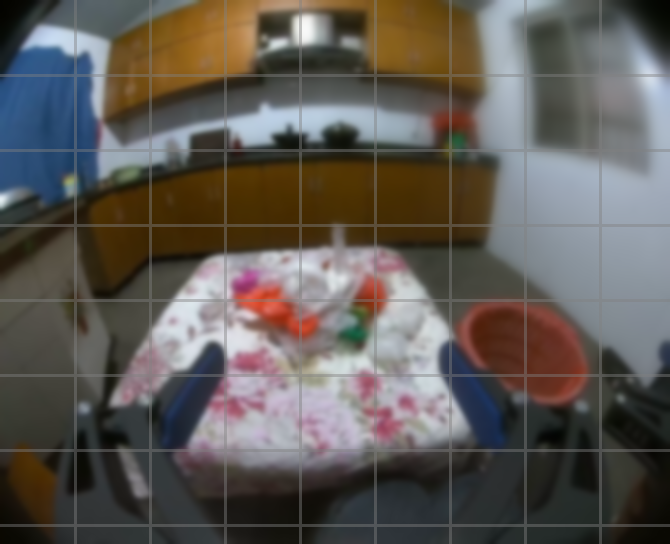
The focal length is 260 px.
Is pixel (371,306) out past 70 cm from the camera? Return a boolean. false
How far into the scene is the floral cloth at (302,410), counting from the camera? 28.0 cm from the camera.
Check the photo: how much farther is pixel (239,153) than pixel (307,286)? by 163.8 cm
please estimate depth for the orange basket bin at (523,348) The orange basket bin at (523,348) sits about 45.3 cm away.
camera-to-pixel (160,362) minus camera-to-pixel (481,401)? Estimated 25.7 cm.
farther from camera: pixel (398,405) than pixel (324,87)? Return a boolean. false
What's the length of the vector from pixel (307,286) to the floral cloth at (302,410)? Approximately 18.4 cm.
